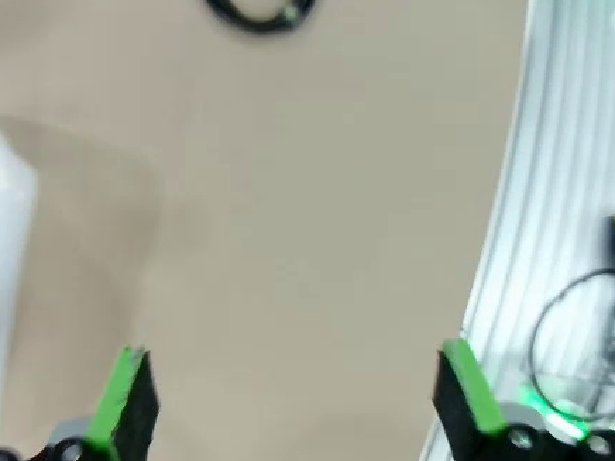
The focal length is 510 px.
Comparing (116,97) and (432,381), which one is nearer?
(116,97)

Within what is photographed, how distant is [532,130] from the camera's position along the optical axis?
1.904 feet

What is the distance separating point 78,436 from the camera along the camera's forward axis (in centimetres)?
10.0

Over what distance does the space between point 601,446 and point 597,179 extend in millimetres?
605

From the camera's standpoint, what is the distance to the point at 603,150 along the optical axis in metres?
0.59

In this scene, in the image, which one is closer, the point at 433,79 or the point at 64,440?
the point at 64,440

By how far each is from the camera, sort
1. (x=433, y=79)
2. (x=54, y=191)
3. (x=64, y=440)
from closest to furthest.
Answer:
(x=64, y=440) → (x=54, y=191) → (x=433, y=79)

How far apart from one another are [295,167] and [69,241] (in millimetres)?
198

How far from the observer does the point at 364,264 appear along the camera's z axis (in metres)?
0.42

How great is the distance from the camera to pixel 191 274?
0.40m

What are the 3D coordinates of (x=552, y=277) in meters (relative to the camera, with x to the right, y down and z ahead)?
(0.306, 0.059, 0.588)

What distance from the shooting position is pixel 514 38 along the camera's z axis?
0.42 m

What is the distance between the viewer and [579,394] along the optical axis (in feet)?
1.92

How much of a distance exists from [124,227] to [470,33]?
0.34 meters

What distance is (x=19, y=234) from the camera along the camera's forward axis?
35.8cm

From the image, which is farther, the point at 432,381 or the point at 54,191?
the point at 432,381

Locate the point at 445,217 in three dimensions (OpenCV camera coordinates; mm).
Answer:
(116, -11, 422)

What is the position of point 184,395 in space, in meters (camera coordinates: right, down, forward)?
(-0.103, 0.139, 0.406)

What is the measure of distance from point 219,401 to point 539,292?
1.337ft

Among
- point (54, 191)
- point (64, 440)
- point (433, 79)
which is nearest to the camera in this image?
point (64, 440)

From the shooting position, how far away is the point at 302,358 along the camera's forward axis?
41.4 centimetres

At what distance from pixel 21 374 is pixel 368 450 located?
1.033 feet

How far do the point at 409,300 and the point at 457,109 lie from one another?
0.555 feet
